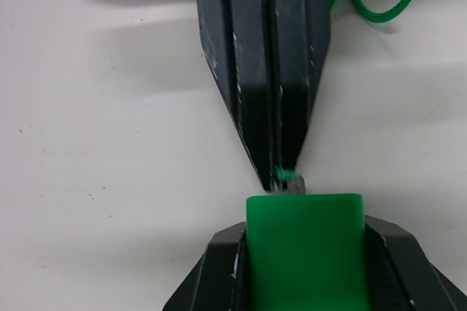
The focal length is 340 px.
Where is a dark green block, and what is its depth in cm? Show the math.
Position in the image: (307, 255)
Endpoints: (250, 259), (364, 253)
Size in the image = √((364 - 250)² + (259 - 253)²) = 114 px
Actual size ≈ 2.7 cm
Distance from the camera = focal length × actual size / size in the image = 340 × 2.7 / 114 = 8.1 cm
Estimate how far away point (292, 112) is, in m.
0.09
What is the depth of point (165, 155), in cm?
11.2
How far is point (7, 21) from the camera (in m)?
0.12
